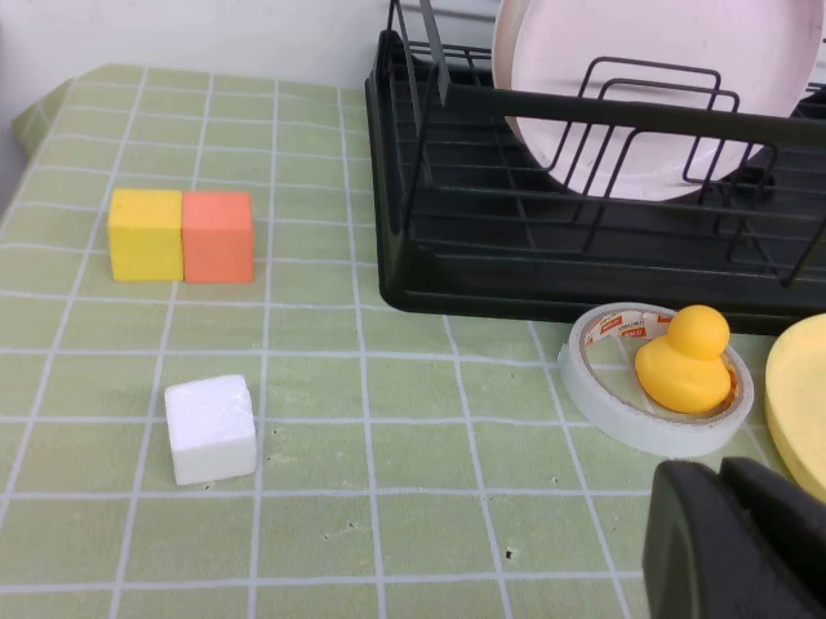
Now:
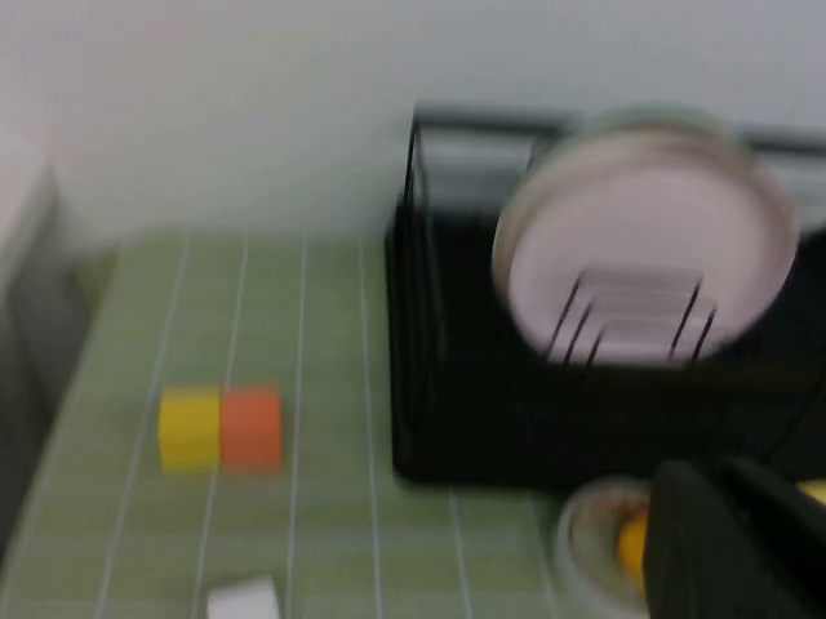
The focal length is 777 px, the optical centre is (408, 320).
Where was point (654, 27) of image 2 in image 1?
out of view
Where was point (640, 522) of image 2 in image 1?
[659, 340]
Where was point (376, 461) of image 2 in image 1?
[360, 280]
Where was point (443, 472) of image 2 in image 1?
[438, 284]
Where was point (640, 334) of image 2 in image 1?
[655, 155]
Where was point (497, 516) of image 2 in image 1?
[498, 334]
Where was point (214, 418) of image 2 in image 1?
[174, 216]
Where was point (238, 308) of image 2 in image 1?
[201, 137]
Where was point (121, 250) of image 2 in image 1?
[69, 80]
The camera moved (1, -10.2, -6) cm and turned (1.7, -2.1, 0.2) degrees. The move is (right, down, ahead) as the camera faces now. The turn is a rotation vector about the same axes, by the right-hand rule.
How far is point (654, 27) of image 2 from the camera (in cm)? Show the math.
Match in image 1: out of view, so can't triangulate
Estimated depth ≈ 59.4 cm
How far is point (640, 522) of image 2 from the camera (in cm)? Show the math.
Match in image 1: (659, 340)
Lens distortion: small
Without the rotation = (659, 340) rotated by (-1.7, 2.1, -0.2) degrees = (691, 363)
Disparity in y = 363 - 522 = -159 px
Pixels from centre = 363 - 320 = 43 px
Depth = (focal length · move down - pixels from centre · move ahead) / disparity = (777 · (-10.2) - 43 · (-6)) / (-159) = (-7925.4 - (-258)) / (-159) = -7667.4 / (-159) = 48.2 cm
